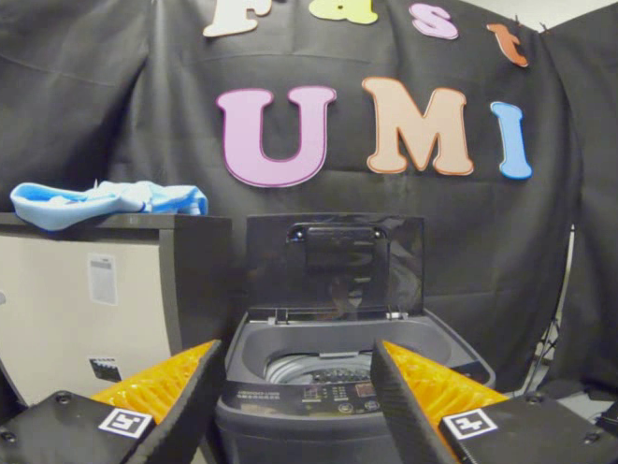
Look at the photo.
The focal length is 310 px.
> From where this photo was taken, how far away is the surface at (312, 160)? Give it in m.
0.724 m
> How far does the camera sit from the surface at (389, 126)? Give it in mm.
718 mm
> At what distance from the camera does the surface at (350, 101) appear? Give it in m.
0.720 m
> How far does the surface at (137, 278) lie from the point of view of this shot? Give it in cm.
26.4 cm
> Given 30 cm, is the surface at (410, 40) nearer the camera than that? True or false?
false
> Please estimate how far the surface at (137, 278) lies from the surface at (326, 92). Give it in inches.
26.5 in
